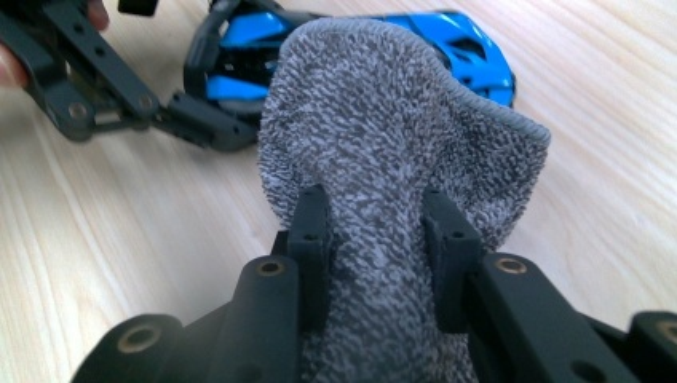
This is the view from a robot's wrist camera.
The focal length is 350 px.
Depth check: which is nearer the camera, the grey cloth @ [384, 126] or pixel [166, 94]? Reply in plain English. The nearer to the camera, of the grey cloth @ [384, 126] and pixel [166, 94], is the grey cloth @ [384, 126].
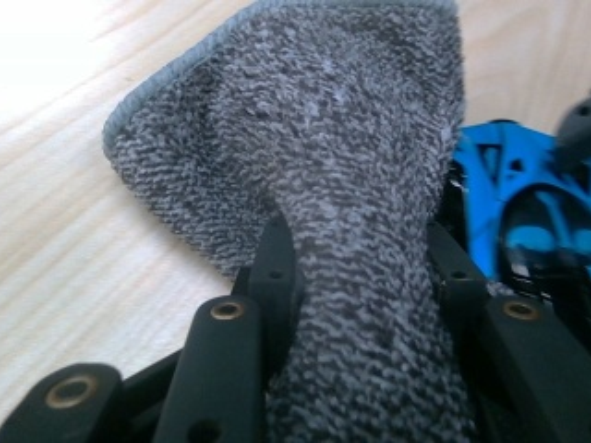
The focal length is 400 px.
Depth check: which is nearer the camera, pixel [477, 211] or the grey cloth @ [325, 139]? Reply in plain English. The nearer to the camera, of pixel [477, 211] and the grey cloth @ [325, 139], is the grey cloth @ [325, 139].
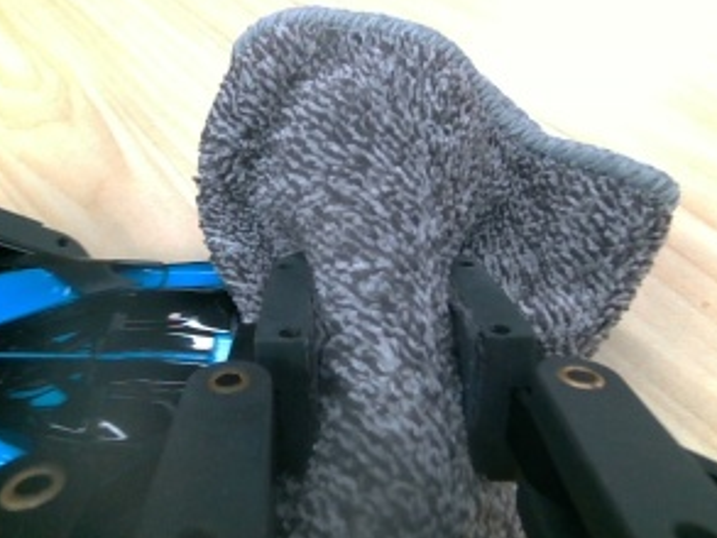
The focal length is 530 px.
Depth check: which is nearer the camera, pixel [537, 47] or the bunched grey cloth @ [419, 179]? Reply in plain English. The nearer to the camera, of pixel [537, 47] and the bunched grey cloth @ [419, 179], is the bunched grey cloth @ [419, 179].
